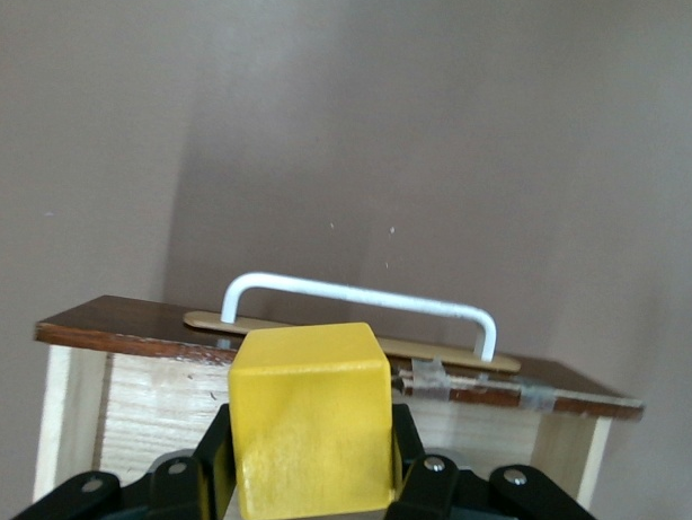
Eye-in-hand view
What distance separates the yellow block near (309,419) from point (225,335) (centimeters)? No need to be exact.
Around 11 cm.
Which would the camera see as farther away: point (579,142) or point (182,368)?
Point (579,142).
Checking: how far is point (437,264) from point (71,375) (centimeters)? No need to be exact.
Around 30 cm.
Depth estimate for the yellow block near (309,419), please. [centimeters] No need to be exact.
Around 13 cm.
Q: distance between point (100,142) and point (579,142) (centimeters)? No need to be exact.
Around 43 cm.
